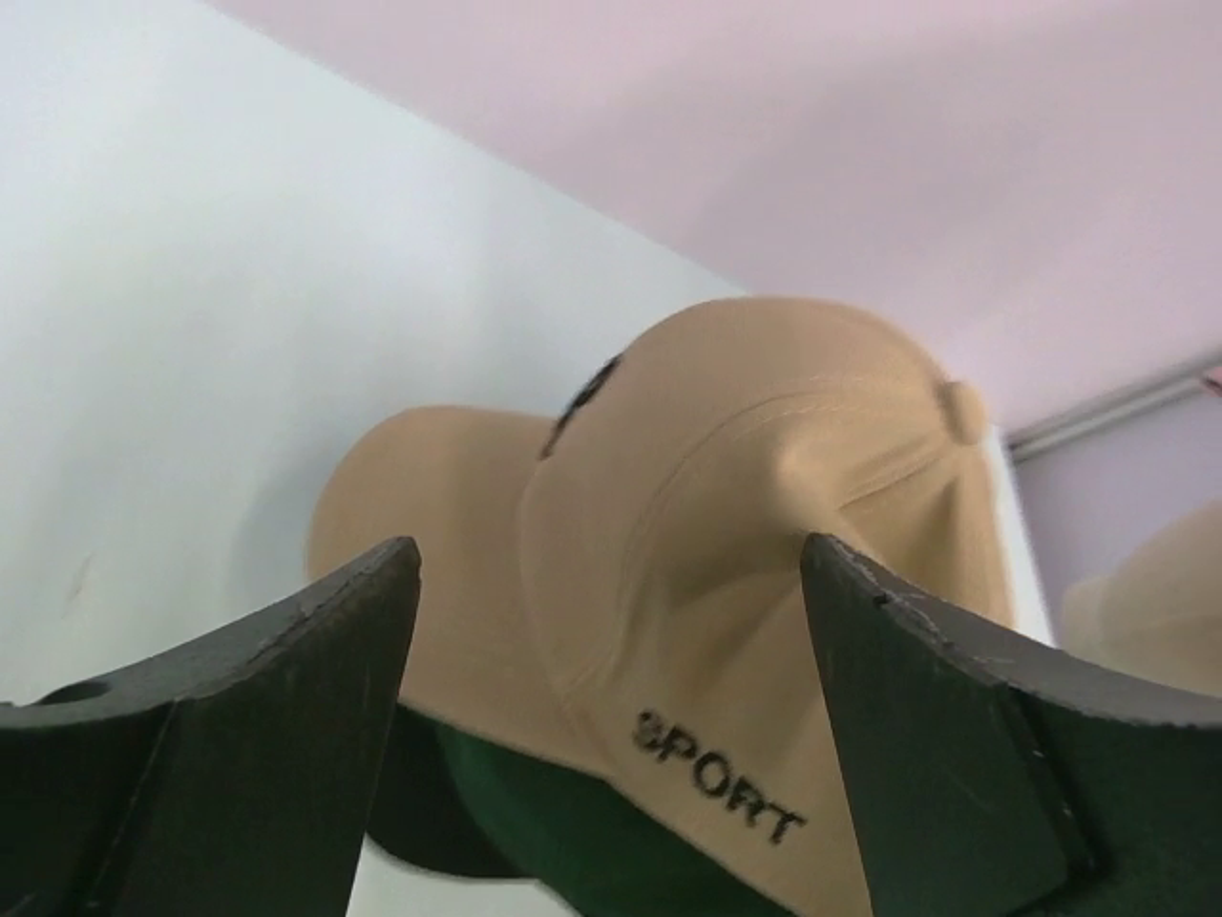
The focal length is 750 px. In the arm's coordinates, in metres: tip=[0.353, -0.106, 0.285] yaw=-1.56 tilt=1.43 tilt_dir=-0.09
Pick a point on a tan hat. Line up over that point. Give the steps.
Tan hat: pixel (764, 497)
Where the gripper would land: (280, 744)
Gap right in the picture: about 0.026 m
Gap up in the picture: about 0.012 m
Picture right, in the arm's axes = (cos(yaw), sin(yaw)) = (cos(-1.56), sin(-1.56)) = (0.011, -1.000)
Picture up, in the arm's axes = (-sin(yaw), cos(yaw)) = (1.000, 0.011)
Move = gap right * picture right + gap up * picture up = 0.026 * (0.011, -1.000) + 0.012 * (1.000, 0.011) = (0.012, -0.026) m
New position = tip + move = (0.353, -0.106) + (0.012, -0.026) = (0.365, -0.132) m
Distance to move = sqrt(0.012^2 + (-0.026)^2) = 0.029 m
Lined up to begin with (within 0.02 m)? 0.029 >= 0.02, so no
